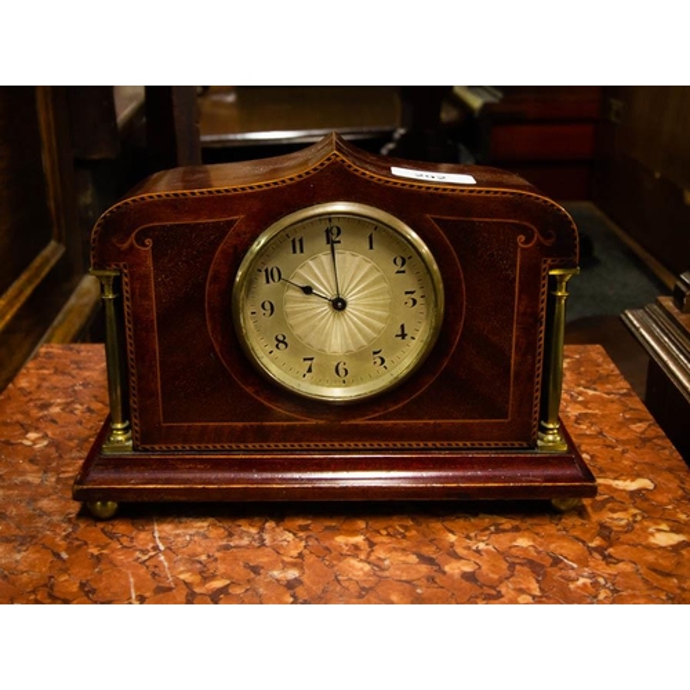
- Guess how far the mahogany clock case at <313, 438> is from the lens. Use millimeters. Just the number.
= 709
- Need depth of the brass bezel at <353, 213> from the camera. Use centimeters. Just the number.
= 67.3
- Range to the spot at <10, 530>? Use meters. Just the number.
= 0.698
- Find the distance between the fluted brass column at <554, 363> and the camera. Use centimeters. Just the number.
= 69.9
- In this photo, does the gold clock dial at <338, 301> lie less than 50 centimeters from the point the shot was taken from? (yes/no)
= No.
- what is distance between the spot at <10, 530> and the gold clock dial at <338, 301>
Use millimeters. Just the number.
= 185
